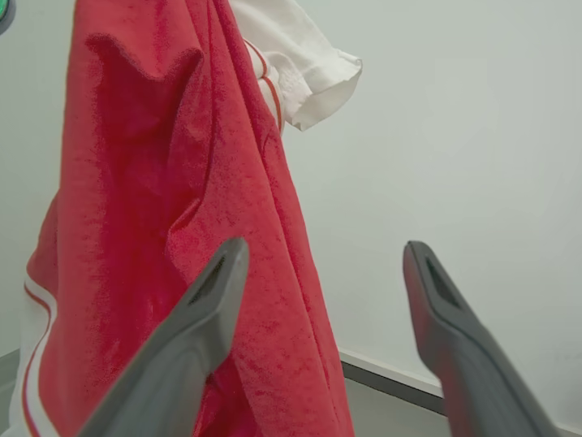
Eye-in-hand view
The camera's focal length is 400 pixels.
the depth at the cloth at <160, 188> in mm? A rough figure will do. Tell me briefly. Write "n/a" for anything that's not in the picture.
166 millimetres, roughly.
Is the surface at <176, 140> located more distant from the camera compared to the surface at <29, 201>? True or false?
False
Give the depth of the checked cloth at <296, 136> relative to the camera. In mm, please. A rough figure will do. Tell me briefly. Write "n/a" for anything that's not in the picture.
n/a
